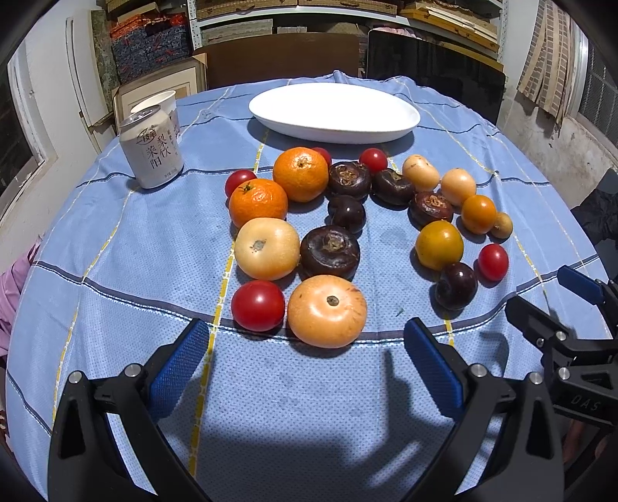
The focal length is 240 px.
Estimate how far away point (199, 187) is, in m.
0.23
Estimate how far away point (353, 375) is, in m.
0.12
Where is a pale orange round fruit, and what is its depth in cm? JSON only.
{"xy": [327, 311], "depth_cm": 11.8}
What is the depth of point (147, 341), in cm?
13.0
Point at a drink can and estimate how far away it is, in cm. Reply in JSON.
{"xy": [151, 151], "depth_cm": 19.7}
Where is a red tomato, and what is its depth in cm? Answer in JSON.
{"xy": [258, 305], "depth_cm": 12.3}
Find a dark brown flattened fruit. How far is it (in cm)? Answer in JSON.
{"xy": [330, 251], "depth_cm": 15.1}
